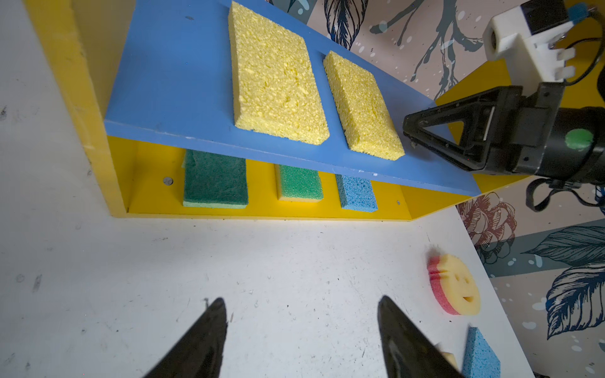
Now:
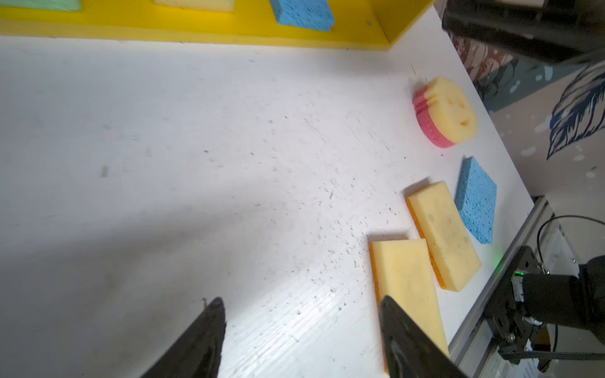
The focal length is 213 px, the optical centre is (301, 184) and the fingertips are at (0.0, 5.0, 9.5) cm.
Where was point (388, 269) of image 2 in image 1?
out of view
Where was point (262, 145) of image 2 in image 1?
[321, 302]
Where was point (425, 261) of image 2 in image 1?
out of view
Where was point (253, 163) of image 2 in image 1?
[314, 318]
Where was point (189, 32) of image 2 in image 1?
[292, 217]
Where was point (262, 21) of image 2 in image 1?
[332, 207]
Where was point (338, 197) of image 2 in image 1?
[368, 356]
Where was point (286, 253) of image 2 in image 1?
out of view
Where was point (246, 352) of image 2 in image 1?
out of view
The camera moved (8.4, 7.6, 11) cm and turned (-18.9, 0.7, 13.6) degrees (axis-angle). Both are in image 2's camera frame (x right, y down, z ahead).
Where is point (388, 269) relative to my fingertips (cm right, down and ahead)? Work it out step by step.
In image 1: out of view, so can't triangulate
Depth ≈ 21.3 cm
Right of the camera ≈ 8.7 cm
Down from the camera ≈ 7.9 cm
Offset = (right, down, depth) − fingertips = (8.7, 7.9, 21.3) − (0.0, 5.0, 9.5) = (8.7, 2.9, 11.8) cm
Between the fingers? no
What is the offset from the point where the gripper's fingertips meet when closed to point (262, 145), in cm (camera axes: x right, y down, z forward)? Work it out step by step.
In image 1: (321, 302)
Lens distortion: small
Corrected for the turn = (321, 302) rotated by (18.9, -0.7, -13.6) degrees = (333, 216)
Parallax in x = 333 − 262 = 71 px
Pixels from centre = 333 − 301 = 32 px
Depth = (focal length × move right − pixels from centre × move ahead) / parallax = (213 × 8.4 − 32 × 11) / 71 = (1789.2 − 352) / 71 = 1437.2 / 71 = 20.2 cm
Right of the camera ≈ -3.7 cm
Down from the camera ≈ -3.5 cm
Offset = (right, down, depth) − fingertips = (-3.7, -3.5, 20.2) − (0.0, 5.0, 9.5) = (-3.7, -8.5, 10.7) cm
Between the fingers? no
